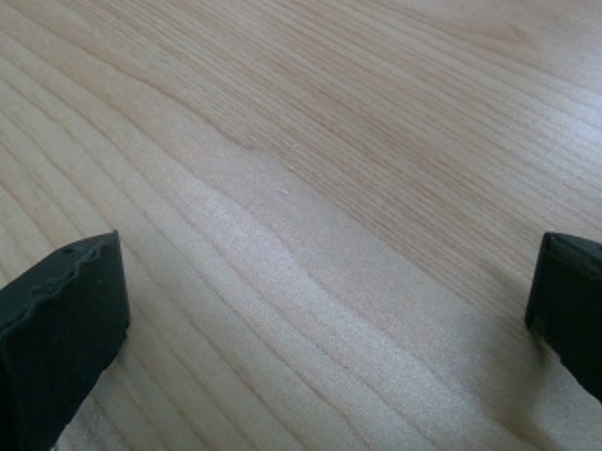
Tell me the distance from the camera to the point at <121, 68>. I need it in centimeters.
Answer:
13.0 centimeters
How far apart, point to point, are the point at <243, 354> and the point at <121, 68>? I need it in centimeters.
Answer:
9.9 centimeters
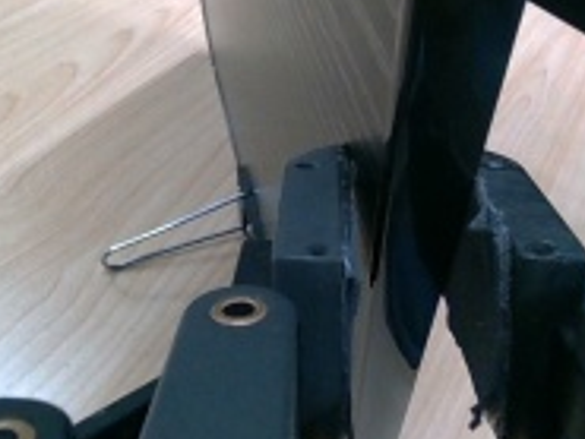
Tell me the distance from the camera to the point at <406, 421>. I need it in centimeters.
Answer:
30.4 centimeters
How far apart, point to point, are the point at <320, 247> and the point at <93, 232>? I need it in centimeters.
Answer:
25.5 centimeters
